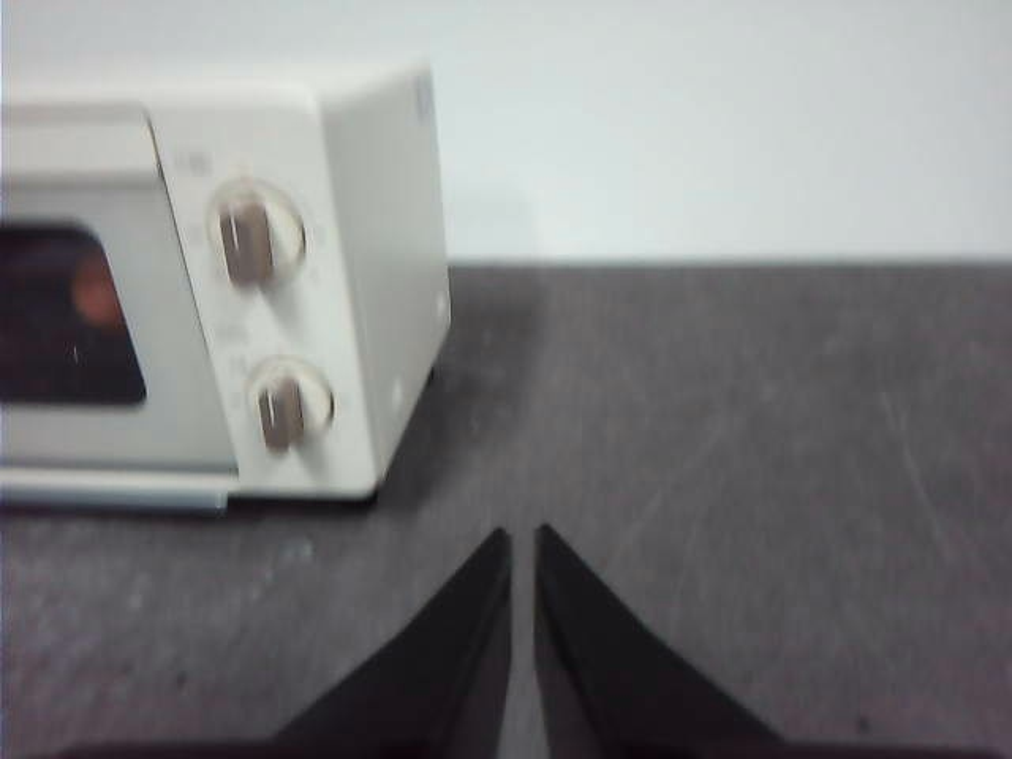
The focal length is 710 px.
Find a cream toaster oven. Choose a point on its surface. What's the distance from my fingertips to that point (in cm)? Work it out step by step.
Where the fingertips would meet: at (524, 548), depth ≈ 12.3 cm
Cream toaster oven: at (226, 293), depth ≈ 28.4 cm
Forward = object depth - fingertip depth = 28.4 - 12.3 = 16.1 cm
Right of the fingertips ≈ -11.7 cm
Down from the fingertips ≈ -6.3 cm
Distance = √(forward² + right² + down²) = √(16.1² + (-11.7)² + (-6.3)²) = 20.9 cm
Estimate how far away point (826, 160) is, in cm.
66.1
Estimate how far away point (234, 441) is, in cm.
31.7
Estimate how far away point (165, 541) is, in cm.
33.9
